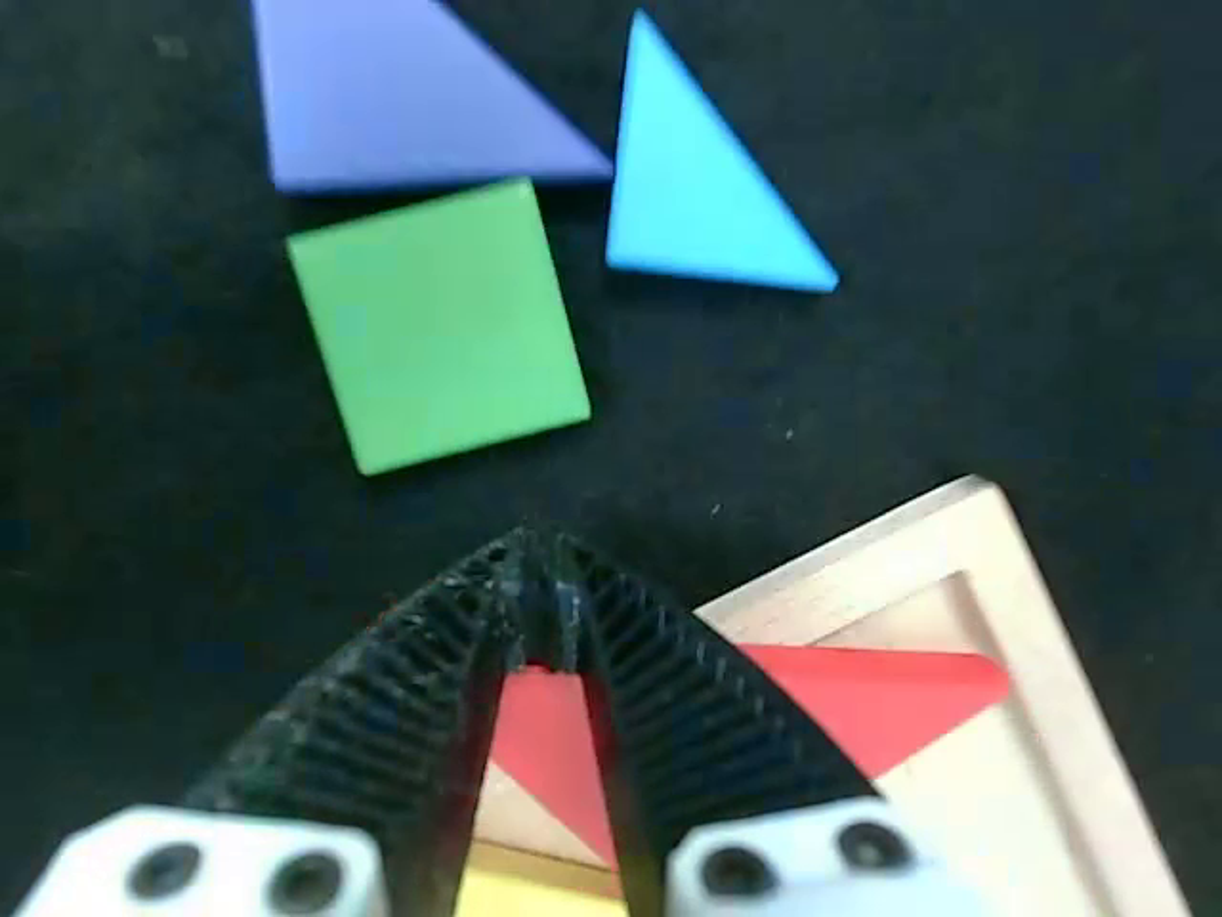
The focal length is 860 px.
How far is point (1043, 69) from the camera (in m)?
0.14
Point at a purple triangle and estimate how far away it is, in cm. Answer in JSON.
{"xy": [392, 98], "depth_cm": 12.8}
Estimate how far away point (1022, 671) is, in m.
0.15
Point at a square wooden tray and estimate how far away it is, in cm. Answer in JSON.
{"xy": [841, 575], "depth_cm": 14.2}
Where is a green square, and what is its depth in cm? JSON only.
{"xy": [442, 321], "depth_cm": 12.7}
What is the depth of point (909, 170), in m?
0.14
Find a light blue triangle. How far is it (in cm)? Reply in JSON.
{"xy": [697, 182], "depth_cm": 13.3}
